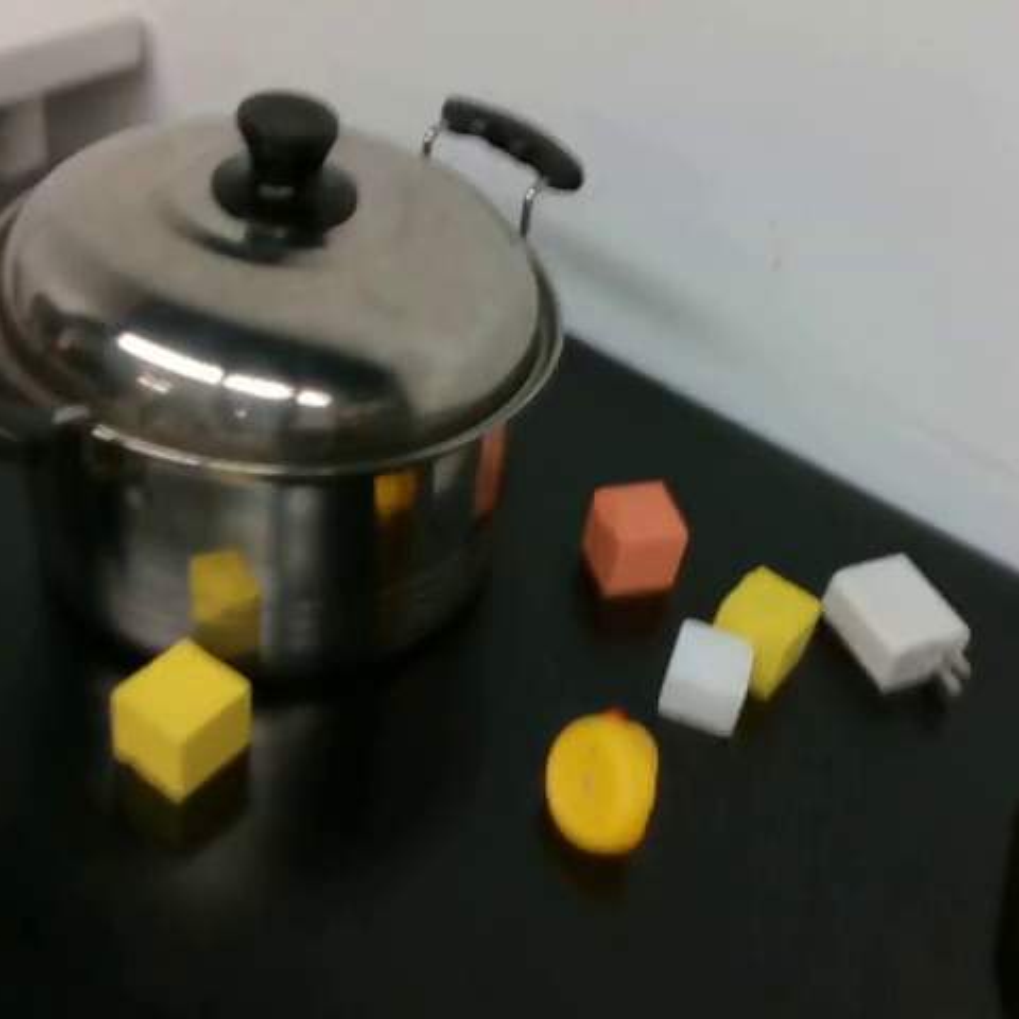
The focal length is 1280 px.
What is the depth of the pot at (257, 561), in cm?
50.0
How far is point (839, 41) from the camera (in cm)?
61.4
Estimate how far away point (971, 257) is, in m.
0.635
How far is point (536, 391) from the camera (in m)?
0.510
